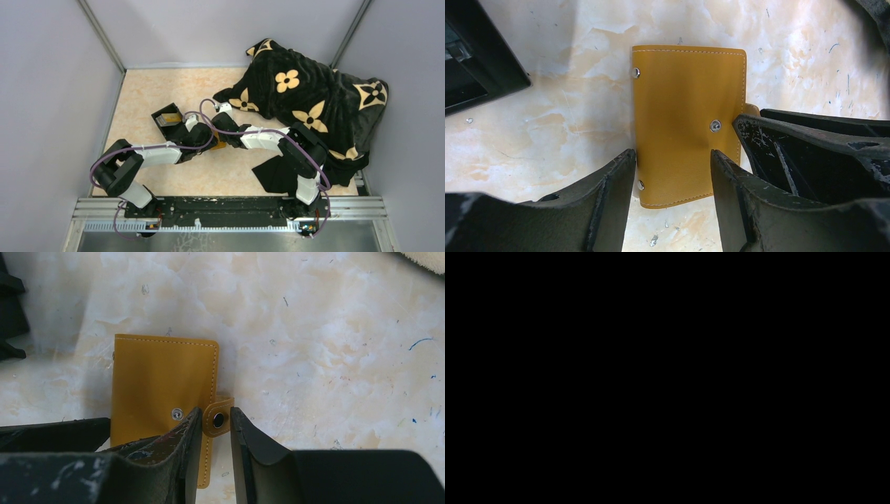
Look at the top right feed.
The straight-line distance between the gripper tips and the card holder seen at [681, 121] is 0.9 inches.
